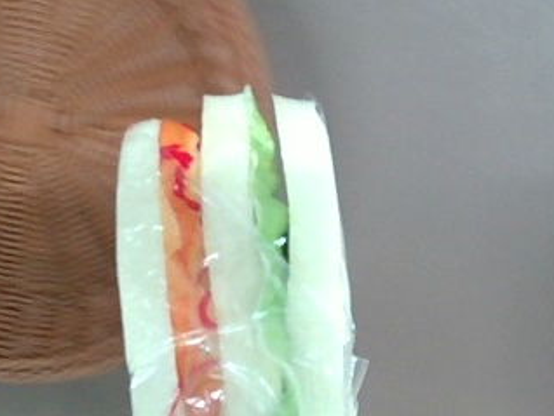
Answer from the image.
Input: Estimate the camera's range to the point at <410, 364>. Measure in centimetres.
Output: 43.5 cm
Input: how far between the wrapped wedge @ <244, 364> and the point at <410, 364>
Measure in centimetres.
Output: 33.1 cm
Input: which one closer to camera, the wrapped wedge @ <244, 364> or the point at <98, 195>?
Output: the wrapped wedge @ <244, 364>
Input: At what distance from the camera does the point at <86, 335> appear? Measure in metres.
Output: 0.409 m
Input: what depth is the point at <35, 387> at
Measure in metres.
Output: 0.462 m
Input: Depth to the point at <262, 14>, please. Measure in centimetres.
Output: 40.5 cm
